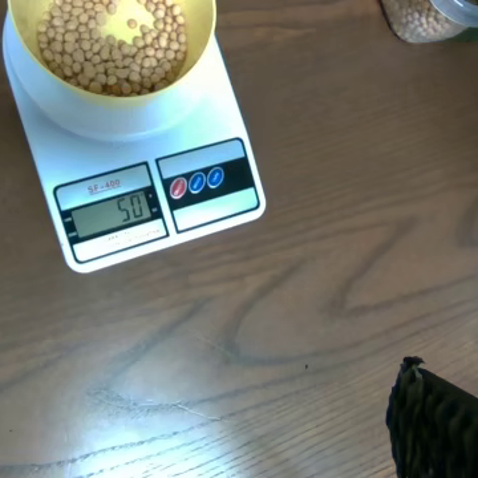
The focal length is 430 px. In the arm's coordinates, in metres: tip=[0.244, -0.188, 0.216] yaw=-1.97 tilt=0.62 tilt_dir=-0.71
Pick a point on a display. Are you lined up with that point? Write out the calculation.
Display: at (110, 214)
Spot straight below the gripper: (124, 325)
Error right in the picture ≈ -0.012 m
Error up in the picture ≈ 0.077 m
Picture right, in the arm's axes = (cos(yaw), sin(yaw)) = (cos(-1.97), sin(-1.97)) = (-0.389, -0.921)
Picture up, in the arm's axes = (-sin(yaw), cos(yaw)) = (0.921, -0.389)
Move = error right * picture right + error up * picture up = -0.012 * (-0.389, -0.921) + 0.077 * (0.921, -0.389) = (0.076, -0.019) m
Target = tip + move = (0.244, -0.188) + (0.076, -0.019) = (0.320, -0.207) m
Distance to move = sqrt(0.076^2 + (-0.019)^2) = 0.078 m
Lined up (within 0.02 m)? 0.078 >= 0.02, so no
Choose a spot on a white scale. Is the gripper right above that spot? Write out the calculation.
White scale: at (145, 191)
Spot straight below the gripper: (124, 325)
Error right in the picture ≈ 0.011 m
Error up in the picture ≈ 0.095 m
Picture right, in the arm's axes = (cos(yaw), sin(yaw)) = (cos(-1.97), sin(-1.97)) = (-0.389, -0.921)
Picture up, in the arm's axes = (-sin(yaw), cos(yaw)) = (0.921, -0.389)
Move = error right * picture right + error up * picture up = 0.011 * (-0.389, -0.921) + 0.095 * (0.921, -0.389) = (0.083, -0.047) m
Target = tip + move = (0.244, -0.188) + (0.083, -0.047) = (0.327, -0.235) m
Distance to move = sqrt(0.083^2 + (-0.047)^2) = 0.095 m
Lined up (within 0.02 m)? 0.095 >= 0.02, so no
